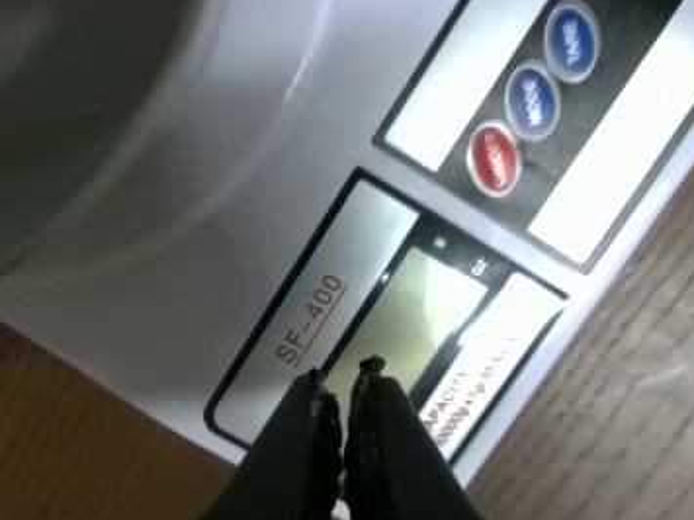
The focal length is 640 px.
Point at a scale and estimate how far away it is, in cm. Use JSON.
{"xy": [481, 40], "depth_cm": 13.0}
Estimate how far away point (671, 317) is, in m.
0.15
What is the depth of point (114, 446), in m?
0.17
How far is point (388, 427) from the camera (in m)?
0.07
